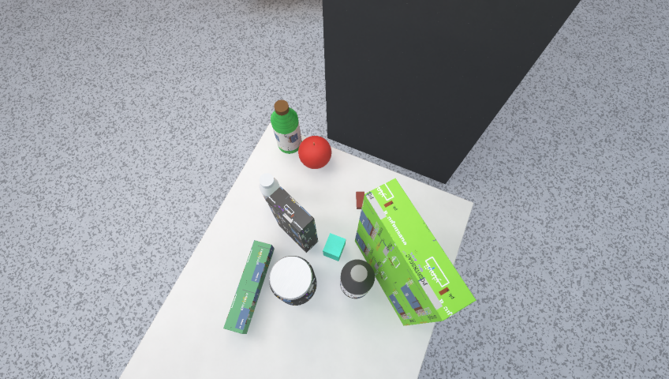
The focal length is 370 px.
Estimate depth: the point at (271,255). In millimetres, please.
That's 795 millimeters.
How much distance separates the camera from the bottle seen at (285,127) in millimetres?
Its depth is about 787 millimeters.
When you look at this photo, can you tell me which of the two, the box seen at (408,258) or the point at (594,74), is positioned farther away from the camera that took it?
The point at (594,74) is the farther one.
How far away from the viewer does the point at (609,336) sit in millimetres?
Estimated at 1338 millimeters.
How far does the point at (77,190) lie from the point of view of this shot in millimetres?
1552 millimeters from the camera.
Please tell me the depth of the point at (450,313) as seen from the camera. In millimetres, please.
The depth is 477 millimeters.
